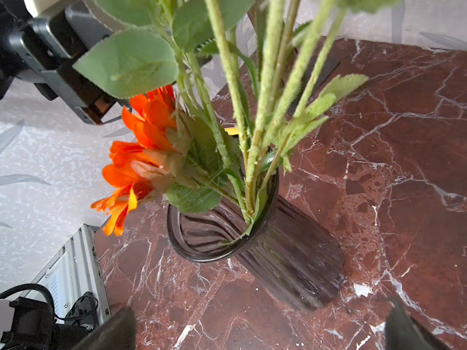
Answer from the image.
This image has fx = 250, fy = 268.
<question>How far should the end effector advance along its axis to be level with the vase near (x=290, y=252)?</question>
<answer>around 4.3 inches</answer>
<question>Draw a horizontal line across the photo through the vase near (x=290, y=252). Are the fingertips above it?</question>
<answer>no</answer>
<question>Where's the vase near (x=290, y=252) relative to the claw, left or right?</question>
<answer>right</answer>
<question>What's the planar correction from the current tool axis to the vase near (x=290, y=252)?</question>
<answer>right by 1.0 inches, down by 2.7 inches</answer>
